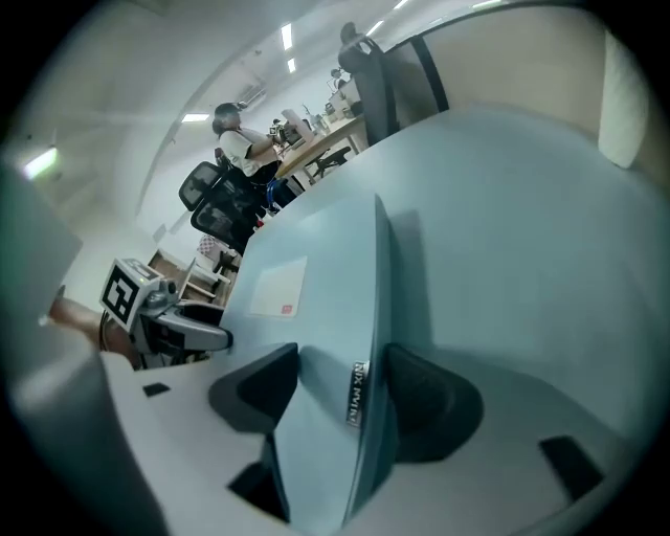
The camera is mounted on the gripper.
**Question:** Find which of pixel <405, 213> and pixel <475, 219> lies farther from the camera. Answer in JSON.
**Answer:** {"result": "pixel <405, 213>"}

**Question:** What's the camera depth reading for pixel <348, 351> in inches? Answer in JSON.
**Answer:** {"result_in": 3.4}

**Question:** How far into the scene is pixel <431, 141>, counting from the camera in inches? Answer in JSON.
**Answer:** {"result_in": 8.8}

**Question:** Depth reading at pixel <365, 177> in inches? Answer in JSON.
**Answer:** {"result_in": 10.4}

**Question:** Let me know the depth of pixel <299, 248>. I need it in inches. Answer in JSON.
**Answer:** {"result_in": 5.5}

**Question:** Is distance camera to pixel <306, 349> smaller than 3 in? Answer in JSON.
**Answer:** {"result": false}

